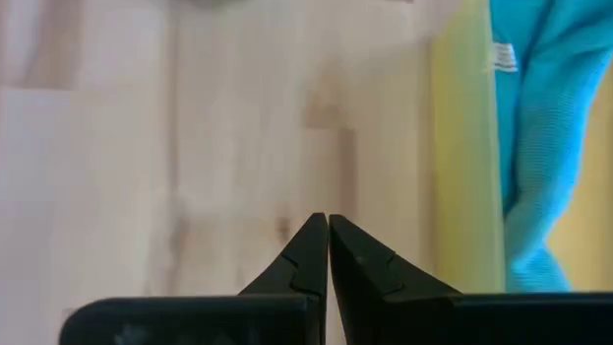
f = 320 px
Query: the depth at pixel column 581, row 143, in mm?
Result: 196 mm
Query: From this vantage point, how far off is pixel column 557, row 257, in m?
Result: 0.236 m
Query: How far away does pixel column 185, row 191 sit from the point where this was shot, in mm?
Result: 203 mm
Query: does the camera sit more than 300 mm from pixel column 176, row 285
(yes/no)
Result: no
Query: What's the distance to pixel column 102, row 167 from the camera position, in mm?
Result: 196 mm
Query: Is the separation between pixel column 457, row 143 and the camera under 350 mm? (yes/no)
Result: yes
